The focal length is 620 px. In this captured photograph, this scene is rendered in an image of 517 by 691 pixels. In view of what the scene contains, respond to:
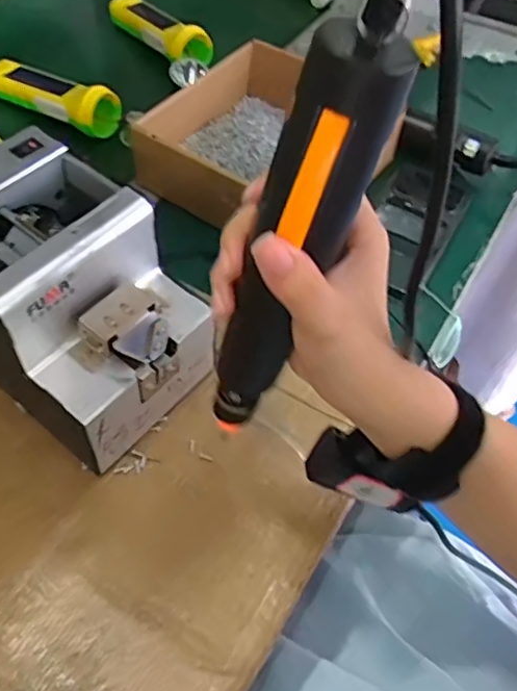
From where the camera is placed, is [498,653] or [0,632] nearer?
[0,632]

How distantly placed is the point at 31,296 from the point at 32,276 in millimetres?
12

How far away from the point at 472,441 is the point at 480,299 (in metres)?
0.756

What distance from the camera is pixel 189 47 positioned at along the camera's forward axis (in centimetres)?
73.5

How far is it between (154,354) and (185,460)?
0.089m

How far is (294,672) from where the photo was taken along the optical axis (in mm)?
456

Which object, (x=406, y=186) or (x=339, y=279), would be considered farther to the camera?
(x=406, y=186)

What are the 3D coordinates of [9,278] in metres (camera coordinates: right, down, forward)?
(-0.146, -0.039, 0.357)

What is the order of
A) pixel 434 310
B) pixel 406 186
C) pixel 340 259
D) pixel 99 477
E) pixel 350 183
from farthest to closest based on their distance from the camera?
1. pixel 406 186
2. pixel 434 310
3. pixel 99 477
4. pixel 340 259
5. pixel 350 183

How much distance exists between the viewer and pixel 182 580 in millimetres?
404

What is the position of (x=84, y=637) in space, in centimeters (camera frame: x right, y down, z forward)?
(-10.7, 17.9, 37.8)

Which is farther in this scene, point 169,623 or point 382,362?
point 169,623

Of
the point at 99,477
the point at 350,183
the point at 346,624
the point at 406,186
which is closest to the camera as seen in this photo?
the point at 350,183

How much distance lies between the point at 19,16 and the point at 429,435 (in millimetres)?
980

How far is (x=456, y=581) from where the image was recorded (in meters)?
0.516

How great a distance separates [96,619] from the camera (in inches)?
15.16

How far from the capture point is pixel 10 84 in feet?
2.199

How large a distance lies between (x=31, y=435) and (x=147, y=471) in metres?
0.091

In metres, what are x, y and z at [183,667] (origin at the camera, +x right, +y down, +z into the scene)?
(-0.045, 0.194, 0.375)

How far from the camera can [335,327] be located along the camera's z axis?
0.264 meters

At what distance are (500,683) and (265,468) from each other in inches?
8.68

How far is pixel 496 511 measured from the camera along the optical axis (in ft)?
1.174

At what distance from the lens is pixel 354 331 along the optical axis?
27.5 centimetres
